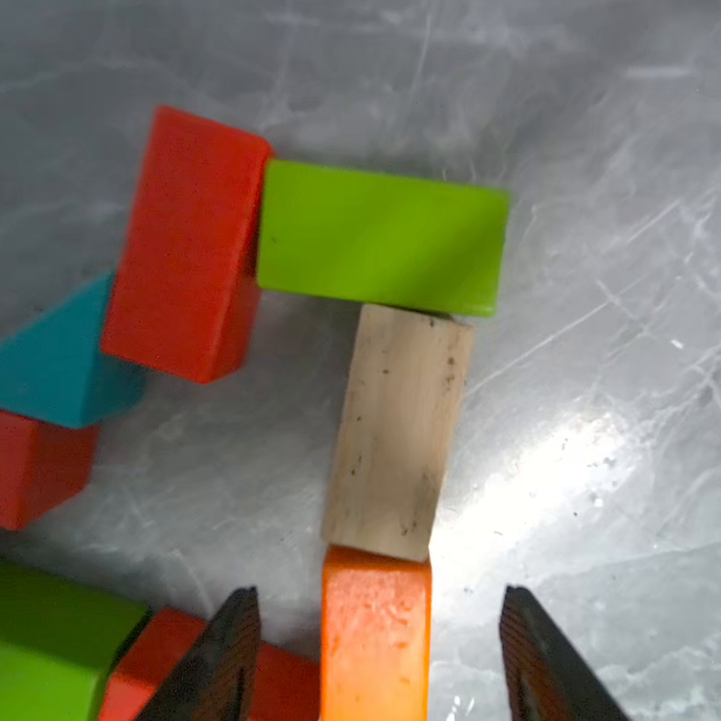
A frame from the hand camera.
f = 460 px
Q: Camera view: the teal triangle left or right of the gripper? Tell me briefly.
A: I'd say left.
Q: If the end effector should aim straight at the green brick at pixel (361,237), what in-plane move is needed? Tell me briefly.
A: Correction is 8 millimetres left and 61 millimetres up.
Q: How far to the side of the end effector does the orange brick at pixel (375,590) lie? Tell me briefly.
A: That's 5 millimetres left.
Q: If the hand keeps moving straight where it points, how far until the fingertips are level with the orange brick at pixel (375,590)? Tell me briefly.
A: About 19 millimetres along the axis.
Q: How far must the jaws travel forward to reach the level of the teal triangle? Tell me briefly.
A: Approximately 39 millimetres.
